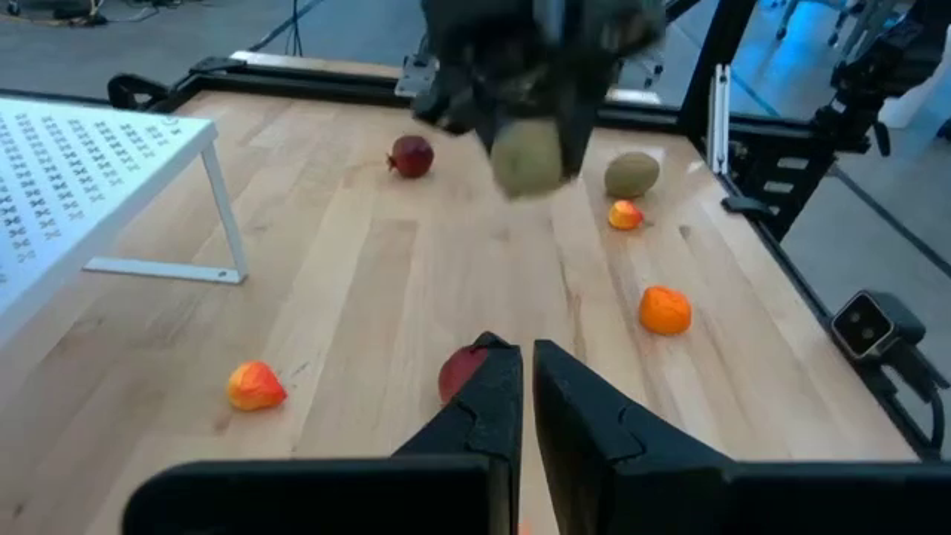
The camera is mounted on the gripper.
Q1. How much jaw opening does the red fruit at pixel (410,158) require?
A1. 4.6 centimeters

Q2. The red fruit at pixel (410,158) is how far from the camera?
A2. 53.8 centimeters

